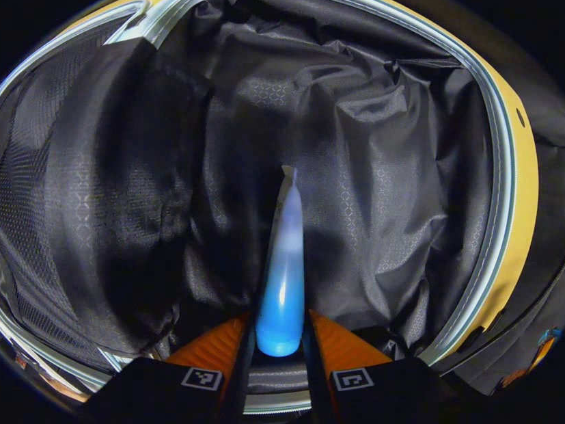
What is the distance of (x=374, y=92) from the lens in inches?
5.63

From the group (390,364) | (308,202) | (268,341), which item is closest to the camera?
(390,364)

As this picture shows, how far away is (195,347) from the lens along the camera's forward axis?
82 mm

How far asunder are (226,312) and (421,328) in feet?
0.567

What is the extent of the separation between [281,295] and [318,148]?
0.349ft

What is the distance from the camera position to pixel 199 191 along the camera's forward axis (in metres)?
0.128

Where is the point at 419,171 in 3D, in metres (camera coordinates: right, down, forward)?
(0.112, -0.040, 0.151)

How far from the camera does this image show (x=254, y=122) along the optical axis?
0.447 ft

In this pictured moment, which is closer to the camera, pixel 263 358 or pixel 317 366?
pixel 317 366

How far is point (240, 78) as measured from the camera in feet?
0.418

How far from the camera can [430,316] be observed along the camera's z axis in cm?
14.3

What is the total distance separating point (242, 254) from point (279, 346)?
0.069m

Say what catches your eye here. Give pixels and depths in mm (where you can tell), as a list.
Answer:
- open suitcase (520,201)
- blue tube (283,275): 111 mm
- mesh pocket (19,181)

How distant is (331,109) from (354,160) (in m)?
0.046

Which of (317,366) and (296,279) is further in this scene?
(296,279)

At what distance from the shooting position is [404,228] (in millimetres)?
151

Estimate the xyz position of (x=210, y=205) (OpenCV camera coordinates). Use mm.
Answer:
(-45, -5, 131)

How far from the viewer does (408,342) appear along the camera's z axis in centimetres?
14.2
